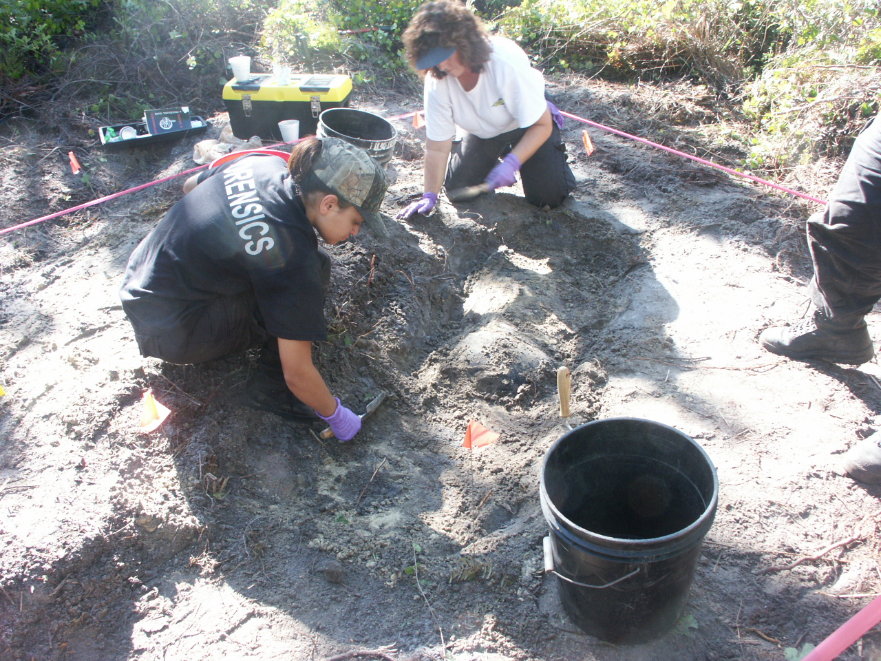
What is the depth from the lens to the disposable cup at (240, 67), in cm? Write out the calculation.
Edge pixels: (239, 55), (239, 82)
Actual span parallel to the image plane ≈ 12.8 cm
Span in pixels = 82 − 55 = 27 px
Focal length ≈ 710 px
Depth = focal length × actual span ÷ span in pixels = 710 × 12.8 ÷ 27 = 336.6 cm
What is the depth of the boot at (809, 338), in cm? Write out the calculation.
Edge pixels: (760, 335), (873, 345)
Actual span parallel to the image plane ≈ 32.8 cm
Span in pixels = √((873 − 760)² + (345 − 335)²) = 113 px
Depth = focal length × actual span ÷ span in pixels = 710 × 32.8 ÷ 113 = 206.1 cm
